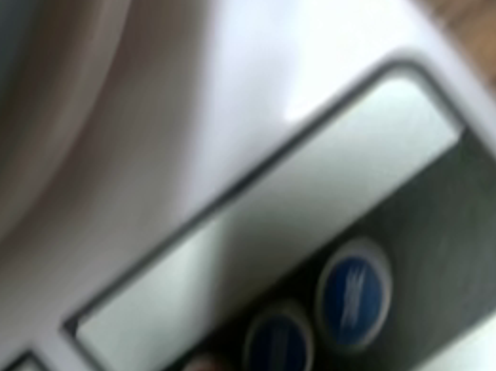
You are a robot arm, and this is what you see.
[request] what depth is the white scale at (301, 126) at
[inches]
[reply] roughly 3.6 in
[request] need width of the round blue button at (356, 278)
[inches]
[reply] roughly 0.4 in
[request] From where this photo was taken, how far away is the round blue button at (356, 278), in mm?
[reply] roughly 92 mm
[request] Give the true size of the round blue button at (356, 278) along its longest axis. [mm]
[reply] roughly 17 mm
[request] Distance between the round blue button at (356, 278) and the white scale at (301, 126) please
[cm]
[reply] roughly 2.4 cm
